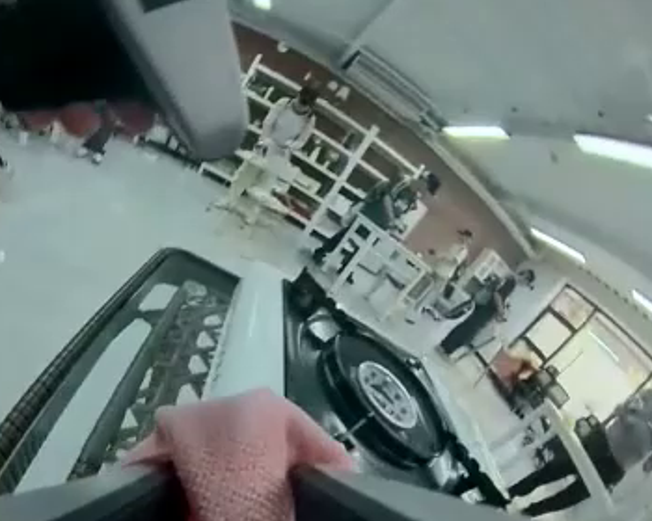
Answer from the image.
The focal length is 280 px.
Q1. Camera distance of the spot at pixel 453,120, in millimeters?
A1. 4357 millimeters.

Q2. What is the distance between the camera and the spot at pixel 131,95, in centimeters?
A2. Around 9.7 centimeters.

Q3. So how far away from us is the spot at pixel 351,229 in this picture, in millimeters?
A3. Roughly 3278 millimeters.

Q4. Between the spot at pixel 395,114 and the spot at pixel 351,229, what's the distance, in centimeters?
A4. That's roughly 257.2 centimeters.

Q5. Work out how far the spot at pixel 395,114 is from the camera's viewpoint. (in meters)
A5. 4.594 meters.

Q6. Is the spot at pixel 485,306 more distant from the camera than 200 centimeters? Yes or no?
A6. Yes.

